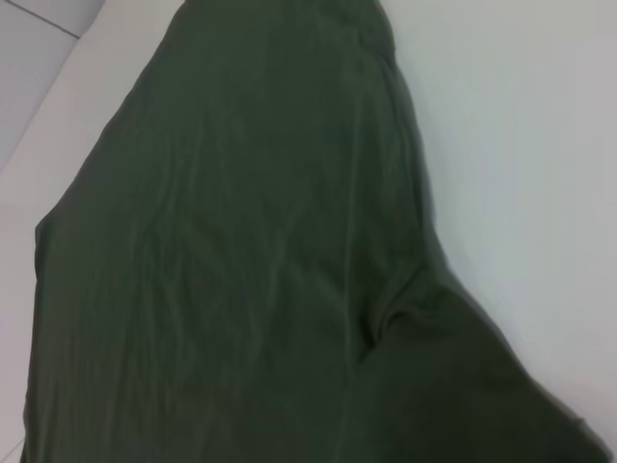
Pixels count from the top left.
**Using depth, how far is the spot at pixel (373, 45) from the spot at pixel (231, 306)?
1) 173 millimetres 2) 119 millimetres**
1

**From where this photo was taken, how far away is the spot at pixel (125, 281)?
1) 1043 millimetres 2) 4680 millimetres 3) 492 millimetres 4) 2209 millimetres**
3

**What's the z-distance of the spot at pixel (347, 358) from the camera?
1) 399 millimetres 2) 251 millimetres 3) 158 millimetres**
2

